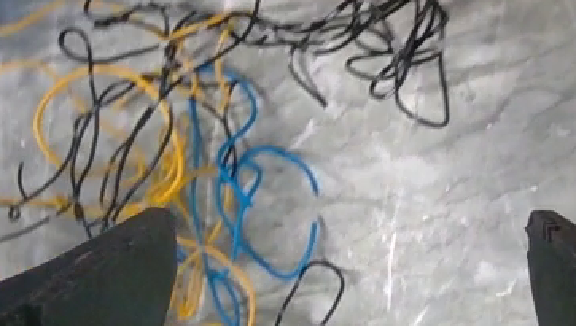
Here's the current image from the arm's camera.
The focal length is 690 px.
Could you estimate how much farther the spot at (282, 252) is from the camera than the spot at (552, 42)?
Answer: about 2.4 in
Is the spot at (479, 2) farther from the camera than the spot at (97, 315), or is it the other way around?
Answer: the spot at (479, 2)
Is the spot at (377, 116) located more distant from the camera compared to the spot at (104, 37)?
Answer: no
